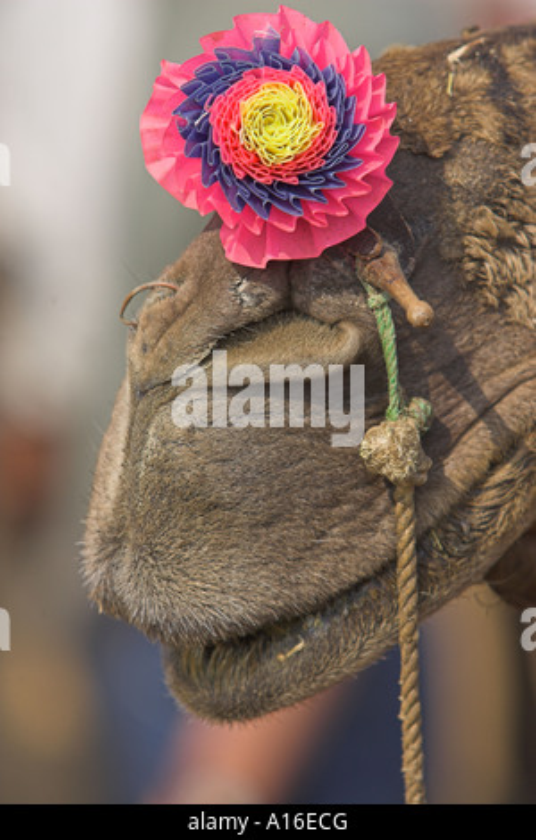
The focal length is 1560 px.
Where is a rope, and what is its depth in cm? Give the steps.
Location: (404, 474)
Edges: (386, 295), (418, 803)
Size in the image = sqrt((418 - 386)**2 + (803 - 295)**2) = 509 px
Physical size ~ 21.8 cm
Distance from the camera = focal length * physical size / size in the image = 1560 * 21.8 / 509 = 66.8 cm
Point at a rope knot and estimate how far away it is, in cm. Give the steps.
Location: (399, 445)
Edges: (386, 478), (420, 399)
Size in the image = sqrt((420 - 386)**2 + (478 - 399)**2) = 86 px
Physical size ~ 3.6 cm
Distance from the camera = focal length * physical size / size in the image = 1560 * 3.6 / 86 = 65.3 cm
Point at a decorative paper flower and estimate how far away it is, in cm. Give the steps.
Location: (274, 136)
Edges: (165, 61), (372, 208)
Size in the image = sqrt((372 - 165)**2 + (208 - 61)**2) = 254 px
Physical size ~ 10.7 cm
Distance from the camera = focal length * physical size / size in the image = 1560 * 10.7 / 254 = 65.7 cm
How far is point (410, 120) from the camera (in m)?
0.704
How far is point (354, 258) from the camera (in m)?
0.664
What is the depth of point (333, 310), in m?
0.659
